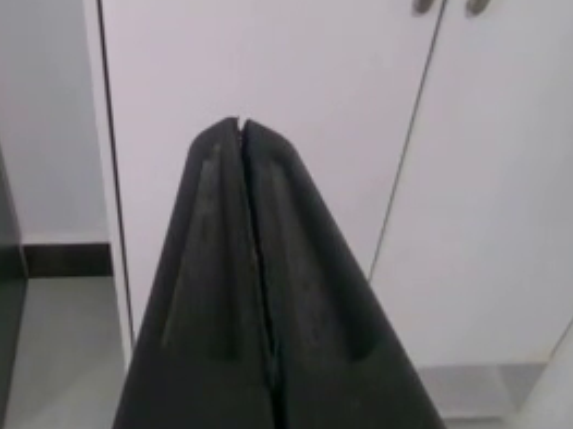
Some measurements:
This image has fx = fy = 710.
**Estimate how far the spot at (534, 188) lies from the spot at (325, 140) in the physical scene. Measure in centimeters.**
around 20.8 centimeters

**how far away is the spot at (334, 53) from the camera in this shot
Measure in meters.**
around 0.530 meters

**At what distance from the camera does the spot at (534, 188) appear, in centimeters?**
around 67.1 centimeters

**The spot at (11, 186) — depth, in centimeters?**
around 92.2 centimeters

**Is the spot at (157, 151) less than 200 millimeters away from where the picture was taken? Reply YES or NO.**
NO

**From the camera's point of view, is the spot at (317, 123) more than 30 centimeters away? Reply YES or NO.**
YES

